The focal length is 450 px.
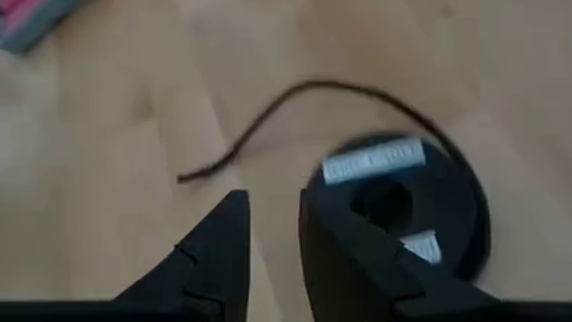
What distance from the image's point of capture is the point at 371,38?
10.36 inches

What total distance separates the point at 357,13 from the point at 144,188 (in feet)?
0.56

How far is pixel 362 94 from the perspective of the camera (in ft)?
0.83

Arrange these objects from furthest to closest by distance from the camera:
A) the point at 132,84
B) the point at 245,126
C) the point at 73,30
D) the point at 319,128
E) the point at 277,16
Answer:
the point at 73,30
the point at 132,84
the point at 277,16
the point at 245,126
the point at 319,128

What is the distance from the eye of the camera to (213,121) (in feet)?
0.94

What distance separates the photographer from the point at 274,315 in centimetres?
22.6

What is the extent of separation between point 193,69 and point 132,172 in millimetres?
83

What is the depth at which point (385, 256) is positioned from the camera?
74mm

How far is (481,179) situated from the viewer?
0.21 meters

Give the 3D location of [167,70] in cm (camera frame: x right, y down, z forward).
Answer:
(-8.7, -6.6, 32.1)

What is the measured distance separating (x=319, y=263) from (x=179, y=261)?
3.4 cm

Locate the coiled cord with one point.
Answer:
(399,200)

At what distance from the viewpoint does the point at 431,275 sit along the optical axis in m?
0.07

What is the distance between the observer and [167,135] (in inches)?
11.70

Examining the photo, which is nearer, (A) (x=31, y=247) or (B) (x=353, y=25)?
(B) (x=353, y=25)

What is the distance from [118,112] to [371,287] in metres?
0.29

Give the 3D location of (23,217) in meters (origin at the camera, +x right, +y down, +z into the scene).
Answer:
(-0.197, 0.043, 0.323)

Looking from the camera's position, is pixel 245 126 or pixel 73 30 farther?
pixel 73 30
